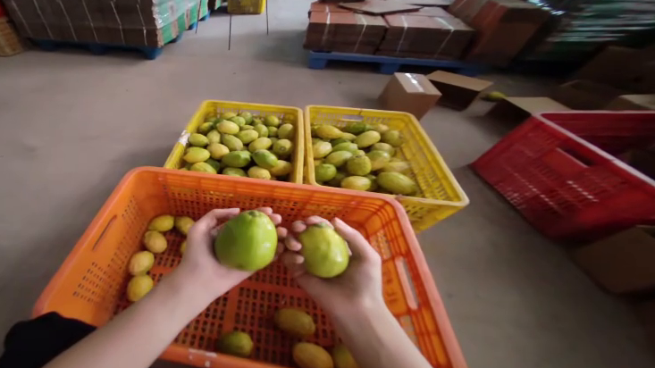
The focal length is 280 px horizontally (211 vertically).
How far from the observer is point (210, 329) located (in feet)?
2.12

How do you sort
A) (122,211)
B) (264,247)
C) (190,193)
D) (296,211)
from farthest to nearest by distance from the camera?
(296,211), (190,193), (122,211), (264,247)

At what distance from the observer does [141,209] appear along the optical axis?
2.112 feet

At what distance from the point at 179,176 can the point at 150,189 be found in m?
0.14

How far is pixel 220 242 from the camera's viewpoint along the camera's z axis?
27.1cm

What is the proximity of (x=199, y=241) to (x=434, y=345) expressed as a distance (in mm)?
445

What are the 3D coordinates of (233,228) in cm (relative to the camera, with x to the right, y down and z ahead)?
(-8.6, 5.7, 26.4)

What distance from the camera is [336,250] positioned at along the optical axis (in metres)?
0.29

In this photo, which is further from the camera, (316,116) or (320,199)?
(316,116)

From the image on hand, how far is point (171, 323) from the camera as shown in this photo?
0.24 meters

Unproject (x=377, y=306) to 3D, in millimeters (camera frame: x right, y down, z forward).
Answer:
(35, 141, 306)

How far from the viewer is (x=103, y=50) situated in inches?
57.09

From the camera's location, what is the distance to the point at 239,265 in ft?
0.87

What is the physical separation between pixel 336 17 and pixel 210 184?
1763mm

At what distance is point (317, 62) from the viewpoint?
6.226 feet

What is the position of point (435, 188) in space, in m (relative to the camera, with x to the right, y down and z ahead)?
(0.263, 0.009, 0.958)

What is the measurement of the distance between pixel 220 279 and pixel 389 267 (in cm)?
46.9

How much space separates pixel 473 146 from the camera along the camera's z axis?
1.94 m

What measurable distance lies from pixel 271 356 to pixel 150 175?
0.59m

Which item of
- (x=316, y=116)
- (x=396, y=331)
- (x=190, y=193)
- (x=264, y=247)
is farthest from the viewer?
(x=316, y=116)

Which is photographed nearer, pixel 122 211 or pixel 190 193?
pixel 122 211

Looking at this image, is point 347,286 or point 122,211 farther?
point 122,211

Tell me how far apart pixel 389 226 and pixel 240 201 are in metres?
0.32
